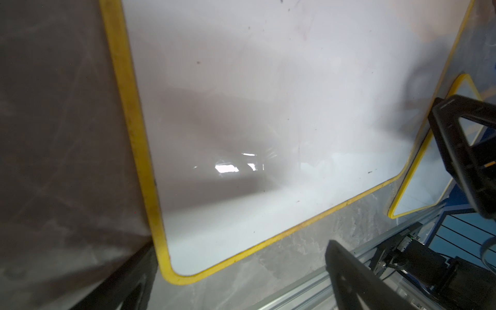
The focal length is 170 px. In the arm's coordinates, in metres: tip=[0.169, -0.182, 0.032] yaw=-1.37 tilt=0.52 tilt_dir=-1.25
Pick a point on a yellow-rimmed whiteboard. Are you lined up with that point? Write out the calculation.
Yellow-rimmed whiteboard: at (427, 182)
Where the gripper would land: (228, 227)
Gap right in the image ≈ 0.370 m
Gap up in the image ≈ -0.080 m, ignoring height (the point only appears above the landing spot because of the viewpoint)
Image right, in the arm's axes = (cos(yaw), sin(yaw)) = (cos(-1.37), sin(-1.37)) = (0.199, -0.980)
Image up, in the arm's axes = (-sin(yaw), cos(yaw)) = (0.980, 0.199)
Move = gap right × image right + gap up × image up = 0.370 × (0.199, -0.980) + (-0.080) × (0.980, 0.199) = (-0.005, -0.379) m
Target = tip + move = (0.169, -0.182) + (-0.005, -0.379) = (0.164, -0.561) m
Distance to move = √((-0.005)² + (-0.379)²) = 0.379 m
Lined up (within 0.02 m)? 0.379 ≥ 0.02, so no
